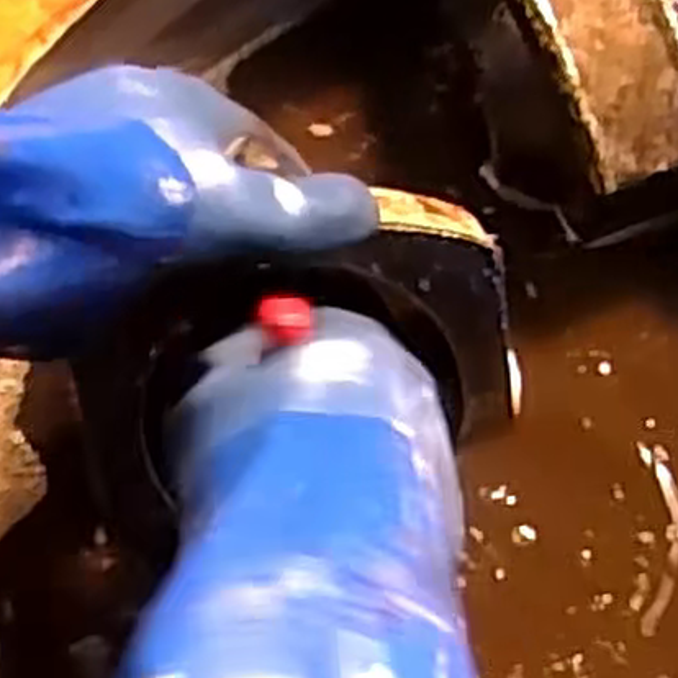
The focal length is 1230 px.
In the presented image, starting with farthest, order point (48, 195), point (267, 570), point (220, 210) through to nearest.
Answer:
point (220, 210) > point (48, 195) > point (267, 570)

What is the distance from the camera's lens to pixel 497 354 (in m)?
0.46

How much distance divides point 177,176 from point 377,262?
9.3cm

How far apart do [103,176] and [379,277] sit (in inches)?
4.75

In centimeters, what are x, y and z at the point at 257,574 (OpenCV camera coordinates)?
(-1.7, 5.0, 25.9)

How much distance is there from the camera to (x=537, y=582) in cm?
43.7

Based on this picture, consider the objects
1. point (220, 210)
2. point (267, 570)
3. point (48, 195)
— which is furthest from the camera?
point (220, 210)

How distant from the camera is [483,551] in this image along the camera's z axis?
443 millimetres

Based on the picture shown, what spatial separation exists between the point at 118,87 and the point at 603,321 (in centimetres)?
20.7

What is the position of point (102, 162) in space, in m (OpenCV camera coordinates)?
(-0.066, -0.049, 0.351)

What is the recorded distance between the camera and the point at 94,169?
34.6 cm

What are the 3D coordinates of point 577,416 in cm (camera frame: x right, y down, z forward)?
(9.0, 3.0, 46.4)

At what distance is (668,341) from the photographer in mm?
478

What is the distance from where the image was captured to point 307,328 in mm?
350

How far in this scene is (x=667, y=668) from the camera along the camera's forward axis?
0.42 m

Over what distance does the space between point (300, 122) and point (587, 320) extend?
5.90 inches

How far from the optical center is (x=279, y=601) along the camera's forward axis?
25.3cm

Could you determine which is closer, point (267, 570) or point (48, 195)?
point (267, 570)

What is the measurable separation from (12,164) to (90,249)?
39 millimetres

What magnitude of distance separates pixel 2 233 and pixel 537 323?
0.23 meters

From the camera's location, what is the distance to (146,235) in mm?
360
